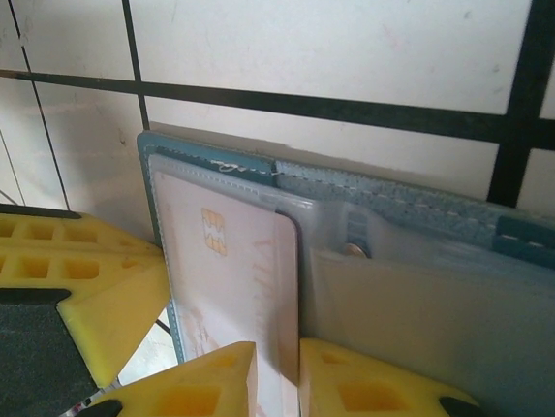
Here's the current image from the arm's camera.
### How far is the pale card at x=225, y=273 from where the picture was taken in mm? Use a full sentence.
The depth at the pale card at x=225, y=273 is 101 mm.

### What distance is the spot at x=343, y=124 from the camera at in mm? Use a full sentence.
Measured from the camera, the spot at x=343, y=124 is 70 mm away.

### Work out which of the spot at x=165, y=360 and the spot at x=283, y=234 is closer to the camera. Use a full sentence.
For the spot at x=165, y=360 versus the spot at x=283, y=234, closer to the camera is the spot at x=283, y=234.

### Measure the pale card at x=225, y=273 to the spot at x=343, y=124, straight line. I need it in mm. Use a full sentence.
Measured point to point, the pale card at x=225, y=273 and the spot at x=343, y=124 are 52 mm apart.

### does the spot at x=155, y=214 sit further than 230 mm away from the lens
no

